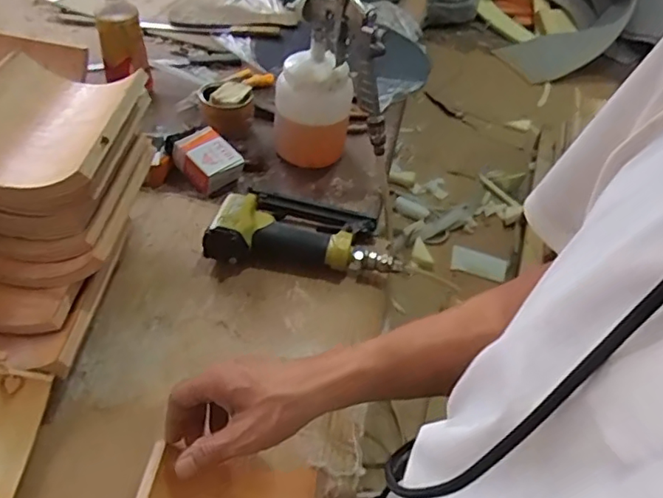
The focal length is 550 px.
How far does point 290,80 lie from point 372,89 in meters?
0.116

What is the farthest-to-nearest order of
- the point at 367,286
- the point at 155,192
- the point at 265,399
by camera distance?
the point at 155,192 → the point at 367,286 → the point at 265,399

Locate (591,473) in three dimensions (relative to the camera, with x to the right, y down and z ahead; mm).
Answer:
(90, 78, 198)

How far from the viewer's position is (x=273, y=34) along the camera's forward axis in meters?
1.081

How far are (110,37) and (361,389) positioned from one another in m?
0.673

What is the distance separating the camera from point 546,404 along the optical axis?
0.216 meters

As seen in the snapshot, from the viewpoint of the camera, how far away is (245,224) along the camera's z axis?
0.641 m

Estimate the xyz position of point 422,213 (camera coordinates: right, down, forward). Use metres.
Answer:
(0.309, -0.123, 1.908)

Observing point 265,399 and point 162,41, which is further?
point 162,41

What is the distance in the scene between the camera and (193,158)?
0.736 metres

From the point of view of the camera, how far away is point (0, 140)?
0.492 metres

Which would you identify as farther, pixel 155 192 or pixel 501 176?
pixel 501 176

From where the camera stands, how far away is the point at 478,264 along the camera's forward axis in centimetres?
178.8

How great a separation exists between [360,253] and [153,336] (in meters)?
0.252

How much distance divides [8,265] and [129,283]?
0.434 feet

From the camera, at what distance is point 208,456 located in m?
0.406

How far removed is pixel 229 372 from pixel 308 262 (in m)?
0.255

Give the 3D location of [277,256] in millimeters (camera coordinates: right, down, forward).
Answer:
(-64, 9, 648)

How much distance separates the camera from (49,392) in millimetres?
474

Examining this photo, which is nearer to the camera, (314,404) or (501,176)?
(314,404)

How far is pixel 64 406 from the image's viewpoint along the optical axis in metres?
0.497

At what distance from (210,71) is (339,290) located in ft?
1.701

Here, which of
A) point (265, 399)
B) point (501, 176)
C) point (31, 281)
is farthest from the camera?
point (501, 176)
